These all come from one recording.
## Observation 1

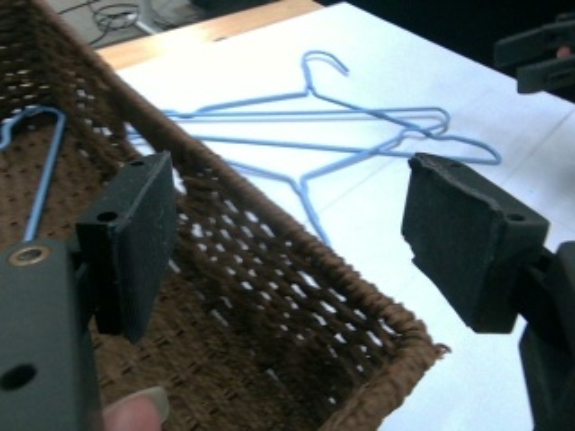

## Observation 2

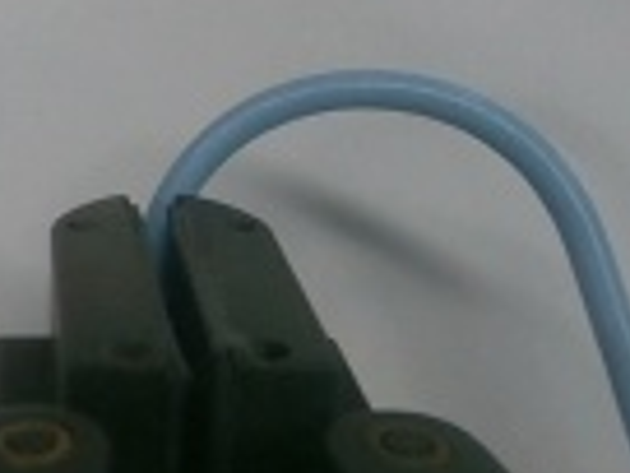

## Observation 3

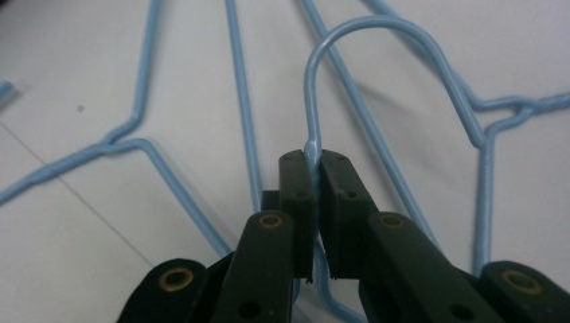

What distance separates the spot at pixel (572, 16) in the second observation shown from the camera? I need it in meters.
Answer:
0.148 m.
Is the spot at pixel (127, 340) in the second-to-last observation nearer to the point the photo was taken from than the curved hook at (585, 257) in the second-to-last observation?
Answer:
Yes.
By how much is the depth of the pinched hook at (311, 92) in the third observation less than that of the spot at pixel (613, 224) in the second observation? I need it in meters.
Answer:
0.032 m.
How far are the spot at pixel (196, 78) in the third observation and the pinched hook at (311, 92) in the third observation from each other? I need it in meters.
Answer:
0.065 m.
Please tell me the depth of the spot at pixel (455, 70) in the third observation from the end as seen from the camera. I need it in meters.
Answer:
0.556 m.
